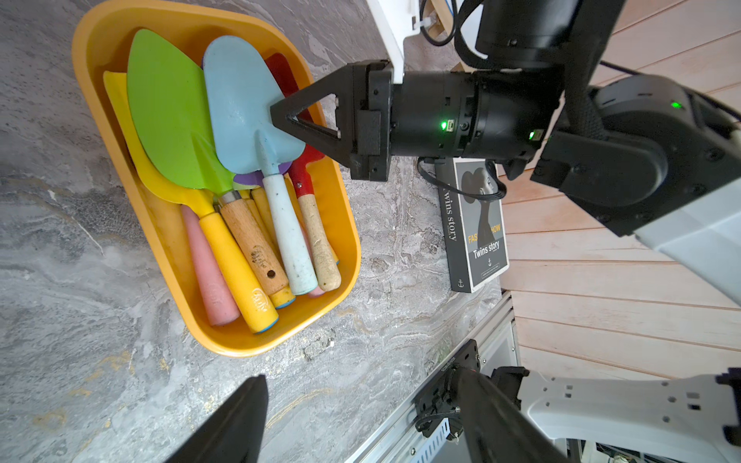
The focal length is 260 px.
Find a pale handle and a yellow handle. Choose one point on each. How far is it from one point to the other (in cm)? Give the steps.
Pale handle: at (297, 261), depth: about 23.0 cm
Yellow handle: at (253, 301), depth: about 21.6 cm
Difference across the image: about 4.4 cm
Depth difference = 23.0 - 21.6 = 1.4 cm
Straight-line distance = sqrt(difference across the image^2 + depth difference^2) = sqrt(4.4^2 + 1.4^2) = 4.6 cm
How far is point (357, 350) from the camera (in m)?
0.35
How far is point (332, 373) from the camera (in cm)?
32.2
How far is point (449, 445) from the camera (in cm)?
47.3
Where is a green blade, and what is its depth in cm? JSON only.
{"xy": [168, 100], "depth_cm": 17.9}
